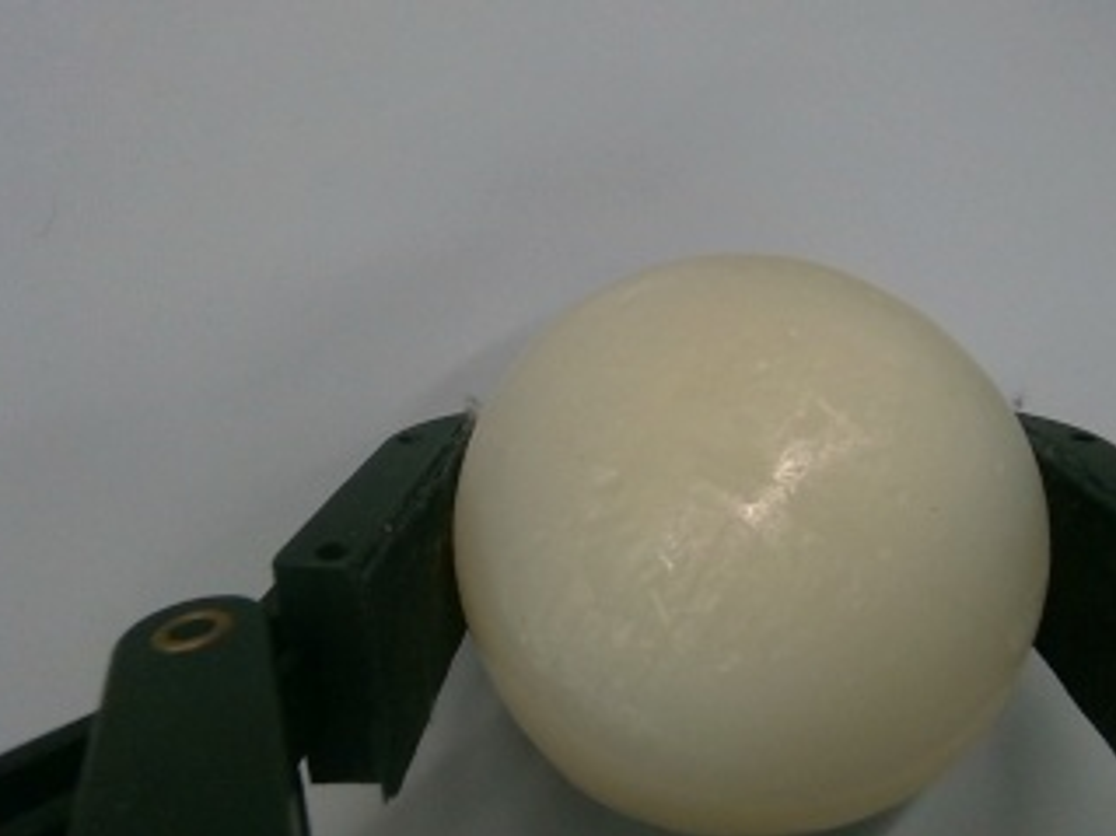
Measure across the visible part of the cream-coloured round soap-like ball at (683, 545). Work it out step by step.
Actual size ~ 5.9 cm
Edges: (456, 545), (1047, 545)
Size in pixels = 1047 - 456 = 591 px
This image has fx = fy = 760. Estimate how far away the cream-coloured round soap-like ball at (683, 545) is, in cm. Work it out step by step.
Depth = focal length * actual size / size in pixels = 760 * 5.9 / 591 = 7.6 cm
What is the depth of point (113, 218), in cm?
14.0
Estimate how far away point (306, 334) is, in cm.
12.8
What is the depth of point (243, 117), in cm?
15.1
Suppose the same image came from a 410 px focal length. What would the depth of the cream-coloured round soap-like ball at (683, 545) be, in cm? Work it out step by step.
Depth = focal length * actual size / size in pixels = 410 * 5.9 / 591 = 4.1 cm
